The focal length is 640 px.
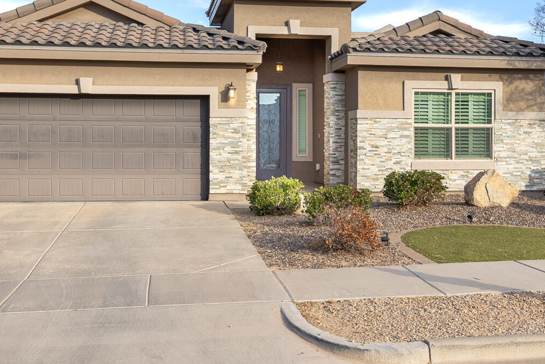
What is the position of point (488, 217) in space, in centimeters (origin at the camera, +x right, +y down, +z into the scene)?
(405, 64, 1218)

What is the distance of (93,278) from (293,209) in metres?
5.11

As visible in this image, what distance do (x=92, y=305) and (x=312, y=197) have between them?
16.0ft

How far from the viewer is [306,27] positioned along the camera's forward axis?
16.2m

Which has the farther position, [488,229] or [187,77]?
[187,77]

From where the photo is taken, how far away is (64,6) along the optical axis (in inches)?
603

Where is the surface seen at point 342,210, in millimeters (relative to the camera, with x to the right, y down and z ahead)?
(1145, 448, 10560)

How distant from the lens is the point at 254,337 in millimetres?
5782

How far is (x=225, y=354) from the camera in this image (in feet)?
17.7

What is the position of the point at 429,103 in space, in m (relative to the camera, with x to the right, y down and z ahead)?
(3.76, -1.90, 15.28)

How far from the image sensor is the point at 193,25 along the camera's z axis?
1531cm

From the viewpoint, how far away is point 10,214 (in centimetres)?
1206

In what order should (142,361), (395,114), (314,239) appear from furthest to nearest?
(395,114) → (314,239) → (142,361)

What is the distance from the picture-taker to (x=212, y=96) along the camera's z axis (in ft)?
45.5

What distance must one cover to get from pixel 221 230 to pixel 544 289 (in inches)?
203

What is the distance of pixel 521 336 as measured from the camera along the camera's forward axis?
218 inches

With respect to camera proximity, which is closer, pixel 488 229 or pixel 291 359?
pixel 291 359

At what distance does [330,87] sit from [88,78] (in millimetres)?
5907

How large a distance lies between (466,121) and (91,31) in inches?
354

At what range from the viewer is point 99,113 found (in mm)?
13708

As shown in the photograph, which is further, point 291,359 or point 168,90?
point 168,90

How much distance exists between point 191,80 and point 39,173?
3.75 metres

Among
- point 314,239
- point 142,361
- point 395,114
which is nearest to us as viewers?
point 142,361
